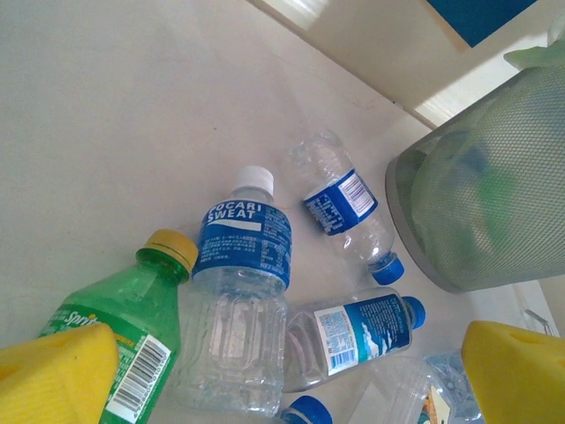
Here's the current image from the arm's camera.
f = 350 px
Camera-to-surface at column 210, row 314 range?
[A] 31.8 centimeters
[B] 10.4 centimeters
[C] 5.9 centimeters
[D] 18.1 centimeters
[D]
Depth reading at the surface at column 52, row 201?
[A] 20.4 centimeters
[B] 36.4 centimeters
[A]
How much farther off is the surface at column 337, row 86 than the surface at column 423, row 205?
[A] 18.1 centimeters
[B] 8.7 centimeters
[B]
Compared with the surface at column 455, row 265, is the surface at column 312, row 177 closer to the camera?
[A] No
[B] Yes
[B]
